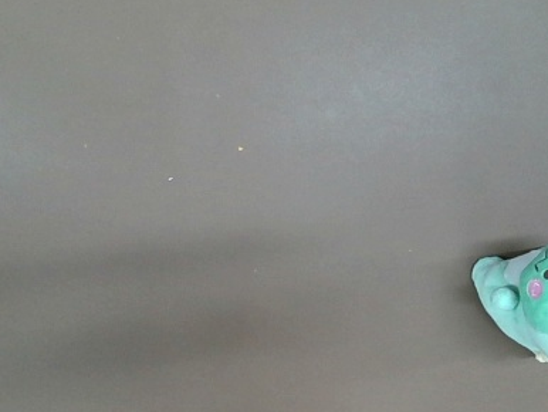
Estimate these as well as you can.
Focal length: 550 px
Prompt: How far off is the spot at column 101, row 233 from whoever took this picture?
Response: About 0.619 metres

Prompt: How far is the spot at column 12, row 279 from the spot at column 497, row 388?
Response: About 0.570 metres

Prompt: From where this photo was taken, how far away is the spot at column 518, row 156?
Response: About 0.585 metres

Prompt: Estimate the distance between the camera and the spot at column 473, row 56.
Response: About 0.579 metres

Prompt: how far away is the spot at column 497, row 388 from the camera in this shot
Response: About 0.610 metres

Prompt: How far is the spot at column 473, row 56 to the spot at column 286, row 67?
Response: About 0.197 metres

